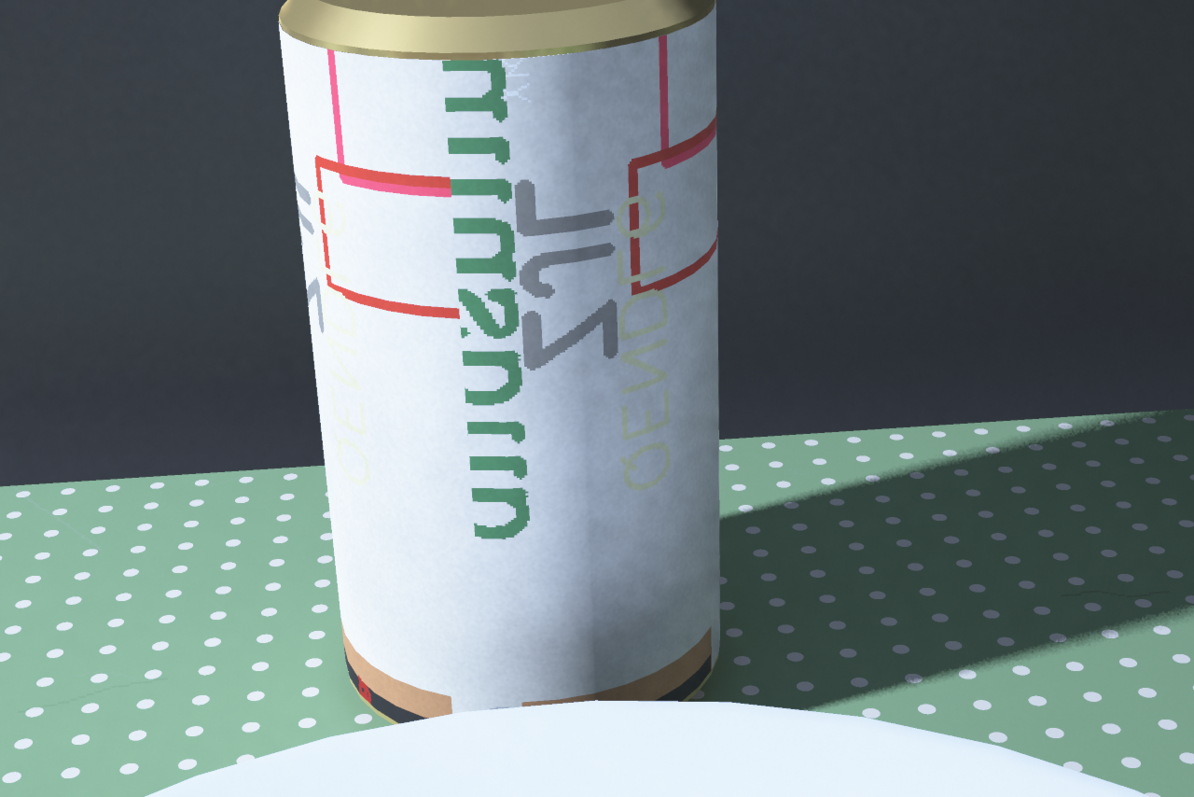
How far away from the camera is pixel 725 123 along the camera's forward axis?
424 millimetres

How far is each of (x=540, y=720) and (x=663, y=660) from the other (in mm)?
34

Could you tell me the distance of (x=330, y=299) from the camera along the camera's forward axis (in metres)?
0.28

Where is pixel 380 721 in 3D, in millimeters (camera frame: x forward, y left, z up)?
(313, 37, -55)

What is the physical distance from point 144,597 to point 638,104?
154 millimetres

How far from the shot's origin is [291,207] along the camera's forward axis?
0.42 meters

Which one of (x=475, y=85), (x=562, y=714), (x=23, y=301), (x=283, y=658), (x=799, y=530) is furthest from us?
(x=23, y=301)

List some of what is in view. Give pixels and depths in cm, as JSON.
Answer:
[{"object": "can", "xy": [514, 342], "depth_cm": 26.8}]

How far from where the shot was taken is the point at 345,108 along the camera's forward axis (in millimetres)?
261

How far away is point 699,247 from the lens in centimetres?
28.1

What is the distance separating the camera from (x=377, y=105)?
0.26 metres

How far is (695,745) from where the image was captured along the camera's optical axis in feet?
0.88

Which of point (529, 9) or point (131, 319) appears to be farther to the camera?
point (131, 319)

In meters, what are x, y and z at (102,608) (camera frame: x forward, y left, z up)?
(0.351, 0.094, -0.040)

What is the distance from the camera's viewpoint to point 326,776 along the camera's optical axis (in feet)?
0.86

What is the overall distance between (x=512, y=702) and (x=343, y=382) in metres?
0.06

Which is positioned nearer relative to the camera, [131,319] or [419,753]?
[419,753]

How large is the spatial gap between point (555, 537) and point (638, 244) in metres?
0.05
